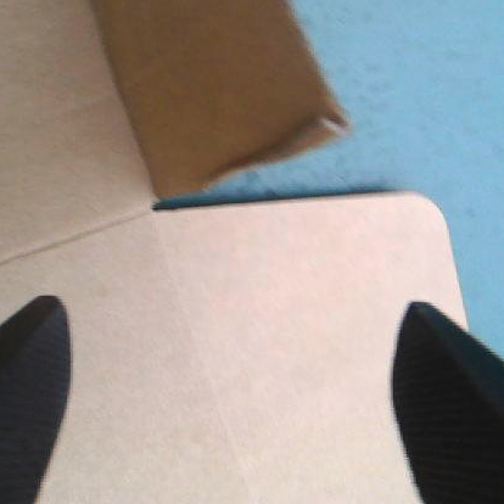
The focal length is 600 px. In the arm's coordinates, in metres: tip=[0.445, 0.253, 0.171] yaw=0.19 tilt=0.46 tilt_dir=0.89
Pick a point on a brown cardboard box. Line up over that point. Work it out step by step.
Brown cardboard box: pixel (233, 328)
Spot straight below the gripper: (147, 265)
Gap right in the picture ≈ 0.030 m
Gap up in the picture ≈ -0.024 m
Picture right, in the arm's axes = (cos(yaw), sin(yaw)) = (cos(0.19), sin(0.19)) = (0.982, 0.189)
Picture up, in the arm's axes = (-sin(yaw), cos(yaw)) = (-0.189, 0.982)
Move = gap right × picture right + gap up × picture up = 0.030 × (0.982, 0.189) + (-0.024) × (-0.189, 0.982) = (0.034, -0.018) m
New position = tip + move = (0.445, 0.253) + (0.034, -0.018) = (0.479, 0.235) m
Distance to move = √(0.034² + (-0.018)²) = 0.038 m
Lined up before the move (within 0.02 m)? 0.038 ≥ 0.02, so no
